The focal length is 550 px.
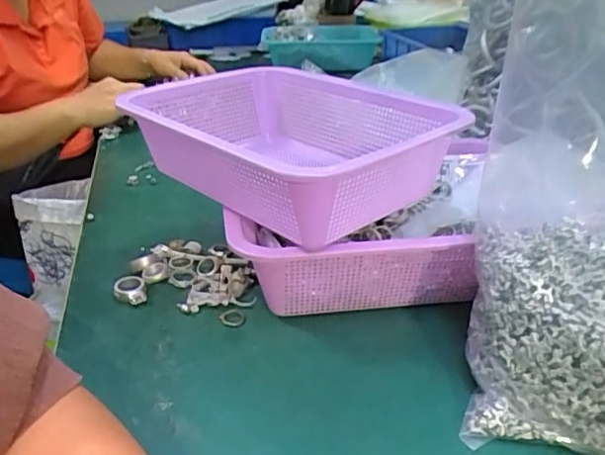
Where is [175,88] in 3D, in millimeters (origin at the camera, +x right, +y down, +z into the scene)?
(-126, -137, 543)

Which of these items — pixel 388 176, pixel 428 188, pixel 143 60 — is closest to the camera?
pixel 388 176

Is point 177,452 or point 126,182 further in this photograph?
point 126,182

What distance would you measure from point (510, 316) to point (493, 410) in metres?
0.06

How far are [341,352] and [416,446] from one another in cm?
10.1

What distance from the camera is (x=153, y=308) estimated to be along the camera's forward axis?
46.2 centimetres

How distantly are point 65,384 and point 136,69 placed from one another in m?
0.83

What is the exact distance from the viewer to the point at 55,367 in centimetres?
28.9

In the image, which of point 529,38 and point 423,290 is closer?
point 423,290

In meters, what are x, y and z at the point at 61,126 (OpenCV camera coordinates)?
(-0.350, -0.147, 0.799)

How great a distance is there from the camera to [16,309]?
0.876 feet

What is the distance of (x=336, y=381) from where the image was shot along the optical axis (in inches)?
15.49

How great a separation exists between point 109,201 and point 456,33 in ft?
3.13

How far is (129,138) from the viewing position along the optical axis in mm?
807

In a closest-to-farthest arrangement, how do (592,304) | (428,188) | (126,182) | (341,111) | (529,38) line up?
1. (592,304)
2. (428,188)
3. (341,111)
4. (529,38)
5. (126,182)

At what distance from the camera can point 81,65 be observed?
98.4cm

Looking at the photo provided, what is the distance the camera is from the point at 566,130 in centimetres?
58.9

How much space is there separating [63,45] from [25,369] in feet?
2.78

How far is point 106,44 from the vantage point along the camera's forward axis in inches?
41.04

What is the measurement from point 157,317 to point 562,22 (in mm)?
518

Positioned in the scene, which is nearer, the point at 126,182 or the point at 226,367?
the point at 226,367

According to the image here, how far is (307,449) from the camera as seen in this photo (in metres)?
0.34

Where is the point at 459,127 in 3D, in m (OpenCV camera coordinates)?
(0.120, -0.077, 0.420)
